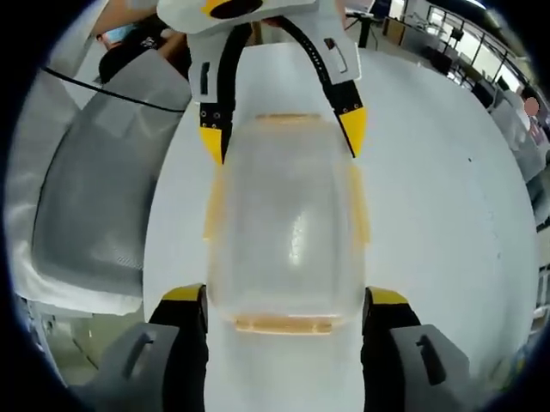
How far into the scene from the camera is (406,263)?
0.571 ft

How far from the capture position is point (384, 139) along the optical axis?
0.239m

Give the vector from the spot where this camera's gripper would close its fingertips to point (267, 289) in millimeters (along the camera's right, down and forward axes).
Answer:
(-23, 12, 13)

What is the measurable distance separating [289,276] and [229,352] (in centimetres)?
12.5

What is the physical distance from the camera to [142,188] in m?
0.236

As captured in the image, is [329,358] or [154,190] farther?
[154,190]

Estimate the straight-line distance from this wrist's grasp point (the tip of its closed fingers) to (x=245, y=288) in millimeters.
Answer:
46

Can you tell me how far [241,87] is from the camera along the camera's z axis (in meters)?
0.311

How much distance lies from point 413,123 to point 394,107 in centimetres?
4.9

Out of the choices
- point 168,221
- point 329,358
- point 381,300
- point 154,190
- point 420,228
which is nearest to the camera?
point 381,300

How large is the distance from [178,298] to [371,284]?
0.184 meters

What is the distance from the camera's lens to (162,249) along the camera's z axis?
0.655 feet

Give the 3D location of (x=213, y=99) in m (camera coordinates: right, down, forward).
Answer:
(-0.054, -0.086, 0.117)

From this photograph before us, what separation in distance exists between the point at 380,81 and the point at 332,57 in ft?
1.197

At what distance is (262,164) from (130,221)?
8.83 inches

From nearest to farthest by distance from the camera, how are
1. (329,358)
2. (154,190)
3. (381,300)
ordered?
(381,300)
(329,358)
(154,190)

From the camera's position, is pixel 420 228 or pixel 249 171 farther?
pixel 420 228

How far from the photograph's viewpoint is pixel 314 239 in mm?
153

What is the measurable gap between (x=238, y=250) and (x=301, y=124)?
139mm

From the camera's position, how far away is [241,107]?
11.05 inches

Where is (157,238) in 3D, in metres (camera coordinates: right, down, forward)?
(-0.170, 0.040, 0.205)

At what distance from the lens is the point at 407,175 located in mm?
215

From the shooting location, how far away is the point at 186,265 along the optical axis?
0.626 ft

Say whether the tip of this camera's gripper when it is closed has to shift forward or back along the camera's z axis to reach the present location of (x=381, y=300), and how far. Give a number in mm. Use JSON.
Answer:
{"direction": "back", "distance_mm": 48}

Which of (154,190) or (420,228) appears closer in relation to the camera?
(420,228)

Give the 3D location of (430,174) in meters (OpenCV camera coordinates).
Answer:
(0.236, -0.054, 0.214)

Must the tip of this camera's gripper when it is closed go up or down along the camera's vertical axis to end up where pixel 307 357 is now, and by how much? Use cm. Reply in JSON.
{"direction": "down", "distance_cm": 10.5}
